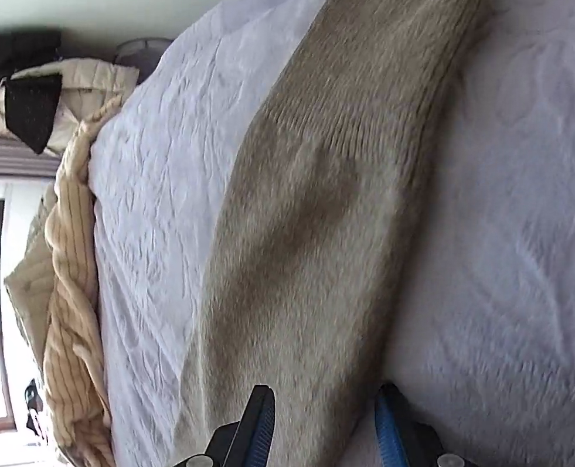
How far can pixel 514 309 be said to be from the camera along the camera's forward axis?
77mm

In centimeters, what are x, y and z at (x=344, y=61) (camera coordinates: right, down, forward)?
(1.9, -6.2, 11.7)

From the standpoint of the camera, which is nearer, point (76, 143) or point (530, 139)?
point (530, 139)

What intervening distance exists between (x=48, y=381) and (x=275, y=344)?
614 millimetres

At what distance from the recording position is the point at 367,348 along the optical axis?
106mm

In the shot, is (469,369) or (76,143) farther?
(76,143)

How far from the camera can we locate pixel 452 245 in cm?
9.4

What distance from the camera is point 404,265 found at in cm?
10.3

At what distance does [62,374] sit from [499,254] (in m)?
0.68

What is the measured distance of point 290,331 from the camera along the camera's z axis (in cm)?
13.0

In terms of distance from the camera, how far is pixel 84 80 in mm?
1332

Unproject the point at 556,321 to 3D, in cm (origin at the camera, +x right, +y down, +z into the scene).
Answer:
(6.5, 1.8, 6.7)

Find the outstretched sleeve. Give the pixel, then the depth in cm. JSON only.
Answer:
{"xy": [332, 210], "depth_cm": 12.0}

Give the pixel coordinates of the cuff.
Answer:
(407, 23)

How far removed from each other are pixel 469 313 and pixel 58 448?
707 mm

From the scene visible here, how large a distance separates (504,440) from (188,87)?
0.28 meters

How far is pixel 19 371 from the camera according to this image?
129.0 centimetres

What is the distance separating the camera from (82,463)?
496 mm

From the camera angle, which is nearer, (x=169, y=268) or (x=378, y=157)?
(x=378, y=157)
